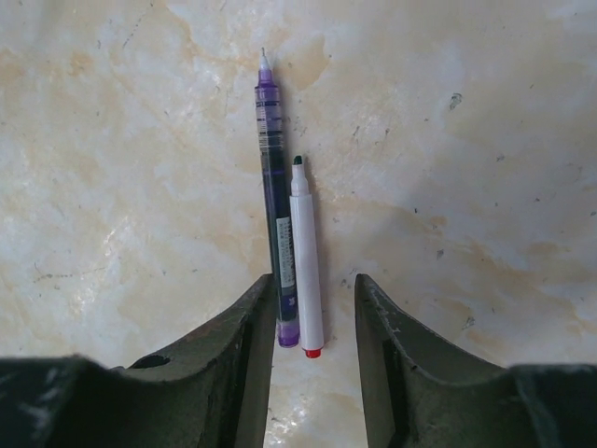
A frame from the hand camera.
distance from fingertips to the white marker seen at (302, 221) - 0.03 m
